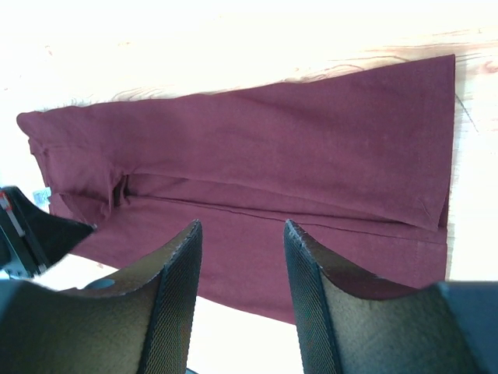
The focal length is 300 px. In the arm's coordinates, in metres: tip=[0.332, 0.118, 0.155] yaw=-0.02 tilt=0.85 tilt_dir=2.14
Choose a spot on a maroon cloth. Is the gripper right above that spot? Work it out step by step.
Maroon cloth: pixel (345, 156)
Spot straight below the gripper: (329, 183)
Error right in the picture ≈ 0.012 m
Error up in the picture ≈ 0.024 m
Picture right, in the arm's axes = (cos(yaw), sin(yaw)) = (cos(-0.02), sin(-0.02)) = (1.000, -0.020)
Picture up, in the arm's axes = (-sin(yaw), cos(yaw)) = (0.020, 1.000)
Move = error right · picture right + error up · picture up = 0.012 · (1.000, -0.020) + 0.024 · (0.020, 1.000) = (0.012, 0.024) m
New position = tip + move = (0.332, 0.118) + (0.012, 0.024) = (0.344, 0.142) m
Distance to move = √(0.012² + 0.024²) = 0.027 m
Lined up (within 0.02 m)? 0.027 ≥ 0.02, so no
